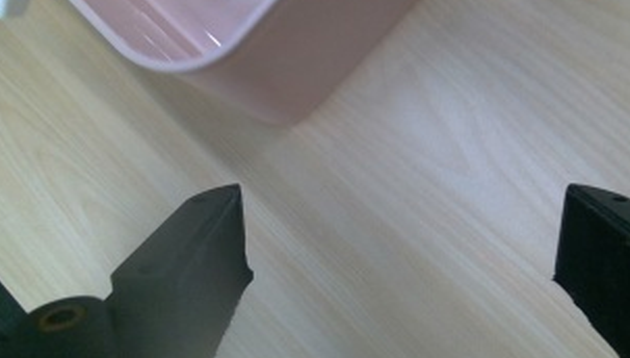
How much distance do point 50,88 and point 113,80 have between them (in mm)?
41

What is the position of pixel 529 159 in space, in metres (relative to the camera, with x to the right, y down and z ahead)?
(0.116, -0.011, 0.233)

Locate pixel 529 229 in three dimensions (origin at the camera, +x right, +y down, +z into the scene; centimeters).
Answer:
(11.5, 2.7, 23.2)

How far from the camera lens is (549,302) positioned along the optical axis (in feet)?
0.75

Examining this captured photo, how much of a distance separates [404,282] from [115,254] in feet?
0.55

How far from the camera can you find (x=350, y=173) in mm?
252

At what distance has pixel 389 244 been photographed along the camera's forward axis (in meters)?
0.25

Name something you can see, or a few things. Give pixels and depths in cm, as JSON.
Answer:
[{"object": "box", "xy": [277, 50], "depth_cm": 15.7}]

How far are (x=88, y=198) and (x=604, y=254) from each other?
10.84 inches

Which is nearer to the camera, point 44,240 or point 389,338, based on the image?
point 389,338

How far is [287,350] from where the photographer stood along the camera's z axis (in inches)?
10.04

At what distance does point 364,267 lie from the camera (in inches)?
9.78

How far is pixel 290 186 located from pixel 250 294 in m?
0.07

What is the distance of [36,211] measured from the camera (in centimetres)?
28.7

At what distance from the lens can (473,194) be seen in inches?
9.39

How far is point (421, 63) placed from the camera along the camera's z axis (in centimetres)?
24.7

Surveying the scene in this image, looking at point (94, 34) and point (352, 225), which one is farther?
point (94, 34)

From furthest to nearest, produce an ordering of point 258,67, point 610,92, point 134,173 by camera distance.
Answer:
point 134,173, point 610,92, point 258,67
